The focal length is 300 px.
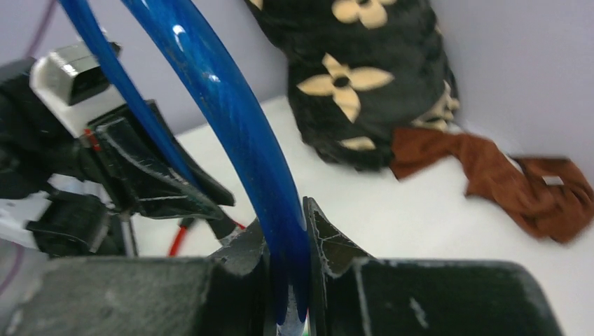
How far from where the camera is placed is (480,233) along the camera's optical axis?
491 millimetres

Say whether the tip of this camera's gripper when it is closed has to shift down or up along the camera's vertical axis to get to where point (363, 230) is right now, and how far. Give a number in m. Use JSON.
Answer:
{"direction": "down", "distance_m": 0.088}

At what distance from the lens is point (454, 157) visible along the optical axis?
0.612 metres

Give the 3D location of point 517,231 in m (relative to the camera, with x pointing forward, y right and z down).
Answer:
(0.488, 0.362, 0.101)

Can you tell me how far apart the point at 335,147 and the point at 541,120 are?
1.249ft

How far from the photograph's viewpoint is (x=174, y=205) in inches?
11.12

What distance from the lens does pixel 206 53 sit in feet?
0.239

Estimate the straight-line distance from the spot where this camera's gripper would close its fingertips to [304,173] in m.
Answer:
0.469

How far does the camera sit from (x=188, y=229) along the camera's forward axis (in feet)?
1.780

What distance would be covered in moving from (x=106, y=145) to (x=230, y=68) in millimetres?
216

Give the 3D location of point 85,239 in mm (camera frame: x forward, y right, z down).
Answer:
(404, -282, 95)

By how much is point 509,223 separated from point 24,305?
60.9 centimetres

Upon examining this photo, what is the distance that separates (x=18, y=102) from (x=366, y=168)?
0.499 m

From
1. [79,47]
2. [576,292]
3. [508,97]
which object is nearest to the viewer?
[79,47]

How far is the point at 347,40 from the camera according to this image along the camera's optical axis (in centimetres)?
55.7

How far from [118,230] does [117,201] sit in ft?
1.029

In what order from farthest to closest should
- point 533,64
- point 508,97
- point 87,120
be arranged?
1. point 508,97
2. point 533,64
3. point 87,120

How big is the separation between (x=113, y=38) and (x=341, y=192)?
0.539m

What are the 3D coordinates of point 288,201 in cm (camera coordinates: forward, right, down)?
(8.7, -0.2, 0.9)

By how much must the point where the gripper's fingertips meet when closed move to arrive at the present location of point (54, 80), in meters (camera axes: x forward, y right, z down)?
(0.069, -0.174, -0.082)

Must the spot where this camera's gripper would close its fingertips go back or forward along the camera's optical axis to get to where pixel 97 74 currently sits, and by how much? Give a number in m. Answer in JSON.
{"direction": "forward", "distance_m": 0.079}

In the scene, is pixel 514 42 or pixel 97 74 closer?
pixel 97 74

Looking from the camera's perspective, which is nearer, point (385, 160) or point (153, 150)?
point (153, 150)

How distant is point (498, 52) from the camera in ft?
1.869

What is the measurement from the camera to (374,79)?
57.1 centimetres

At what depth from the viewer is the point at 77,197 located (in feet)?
1.397

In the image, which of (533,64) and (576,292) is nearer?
(576,292)
